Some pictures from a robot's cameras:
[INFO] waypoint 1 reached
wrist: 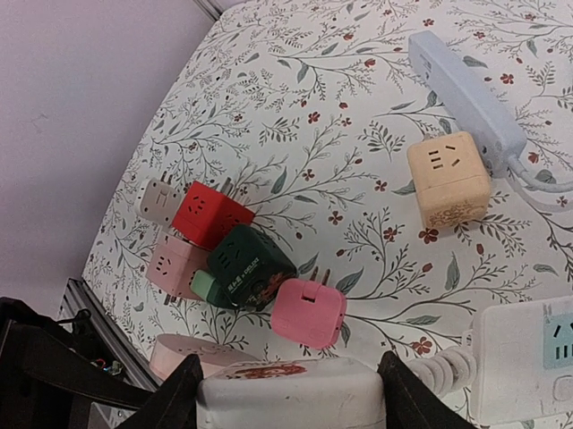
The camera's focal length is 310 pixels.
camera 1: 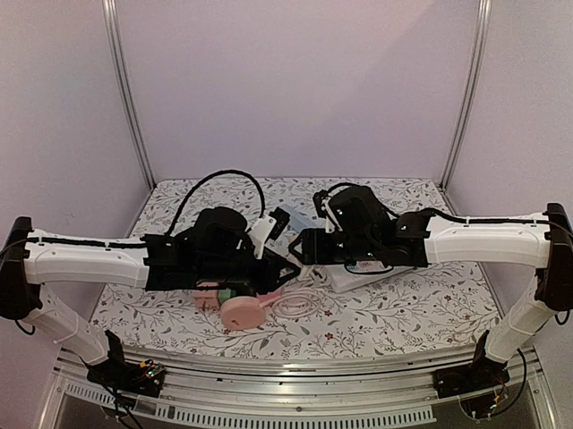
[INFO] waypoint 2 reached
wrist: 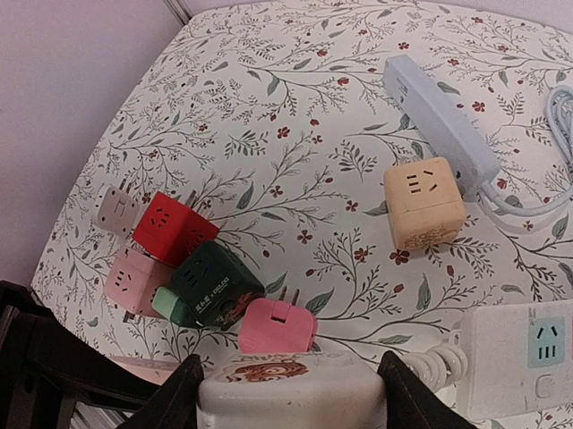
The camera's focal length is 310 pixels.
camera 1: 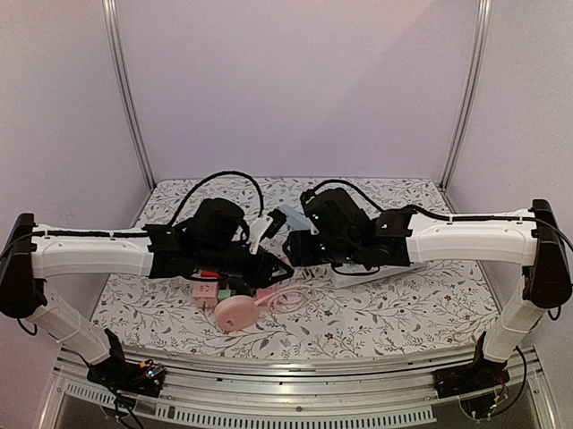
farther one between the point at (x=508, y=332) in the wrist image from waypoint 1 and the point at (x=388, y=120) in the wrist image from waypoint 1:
The point at (x=388, y=120) in the wrist image from waypoint 1.
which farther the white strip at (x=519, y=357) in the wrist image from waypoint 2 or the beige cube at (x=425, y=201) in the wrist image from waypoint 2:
The beige cube.
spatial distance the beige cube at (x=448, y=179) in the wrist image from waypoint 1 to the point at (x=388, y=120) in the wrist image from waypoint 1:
13.1 cm.
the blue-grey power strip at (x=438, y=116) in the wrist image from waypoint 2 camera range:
24.9 cm.
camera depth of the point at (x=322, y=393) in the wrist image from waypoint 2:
7.2 cm.
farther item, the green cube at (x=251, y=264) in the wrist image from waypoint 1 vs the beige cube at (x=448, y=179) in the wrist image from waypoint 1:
The green cube.
